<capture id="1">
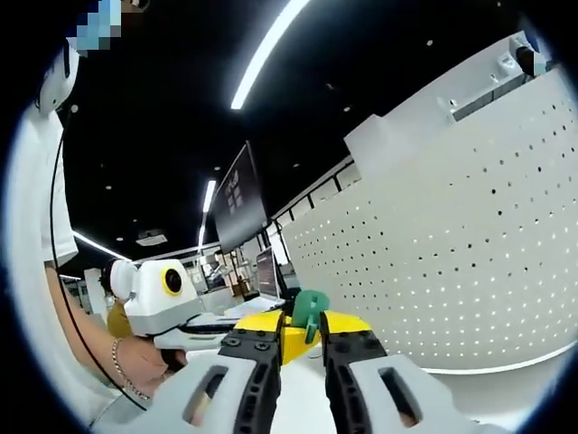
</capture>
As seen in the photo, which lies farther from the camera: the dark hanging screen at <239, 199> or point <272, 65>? point <272, 65>
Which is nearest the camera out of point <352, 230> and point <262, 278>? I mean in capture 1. point <352, 230>
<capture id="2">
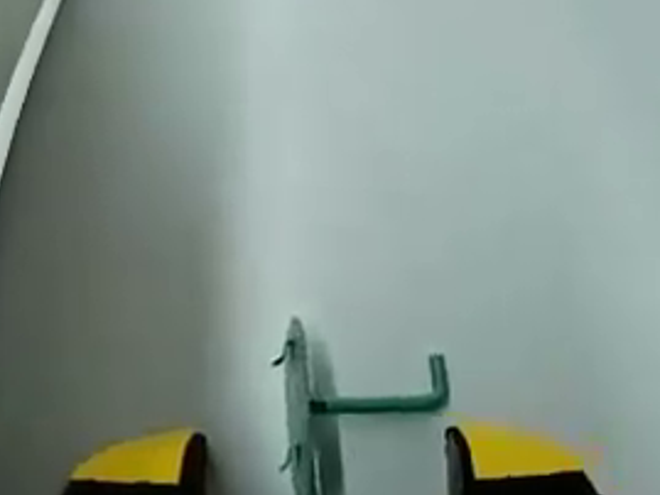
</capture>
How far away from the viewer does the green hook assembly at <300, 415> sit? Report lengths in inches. 4.7 in
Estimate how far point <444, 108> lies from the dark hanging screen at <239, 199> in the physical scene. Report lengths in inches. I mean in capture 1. 84.5 in
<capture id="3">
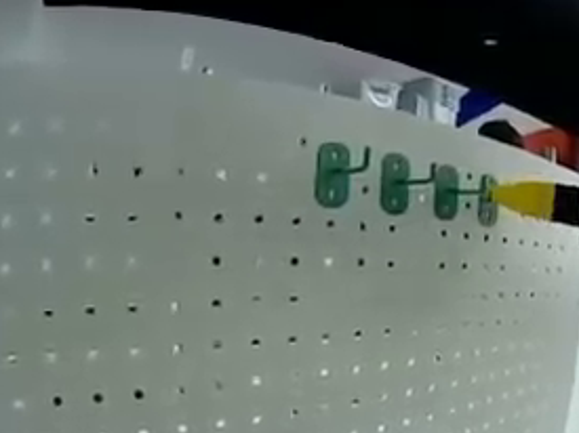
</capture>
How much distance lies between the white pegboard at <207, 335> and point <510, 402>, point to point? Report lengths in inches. 12.4 in
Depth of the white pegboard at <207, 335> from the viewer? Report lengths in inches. 10.3 in
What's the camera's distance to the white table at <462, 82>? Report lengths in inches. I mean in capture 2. 7.1 in
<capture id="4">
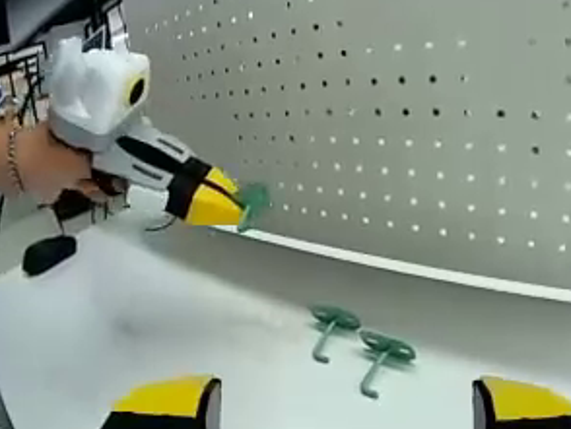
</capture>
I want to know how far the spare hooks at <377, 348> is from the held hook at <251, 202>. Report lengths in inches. 5.9 in
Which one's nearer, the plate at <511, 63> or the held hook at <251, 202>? the plate
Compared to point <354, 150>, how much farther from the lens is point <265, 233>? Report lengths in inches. 5.6 in
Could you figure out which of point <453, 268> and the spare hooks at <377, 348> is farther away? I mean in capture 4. point <453, 268>
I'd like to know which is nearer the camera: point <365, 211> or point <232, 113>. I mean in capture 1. point <365, 211>
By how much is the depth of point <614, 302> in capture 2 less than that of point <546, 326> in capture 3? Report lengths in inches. 10.2 in
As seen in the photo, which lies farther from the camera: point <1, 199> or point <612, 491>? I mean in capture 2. point <1, 199>
